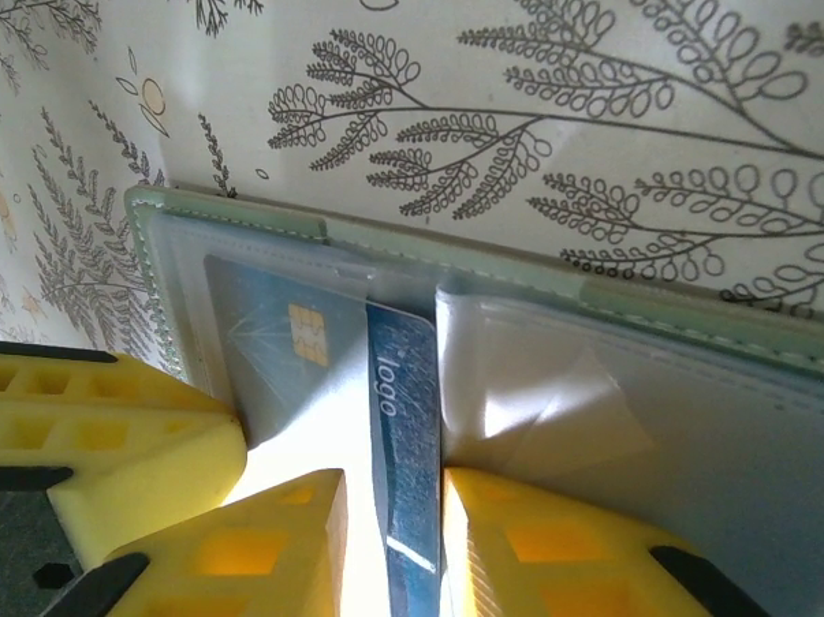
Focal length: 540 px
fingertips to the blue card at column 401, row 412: 0.6 in
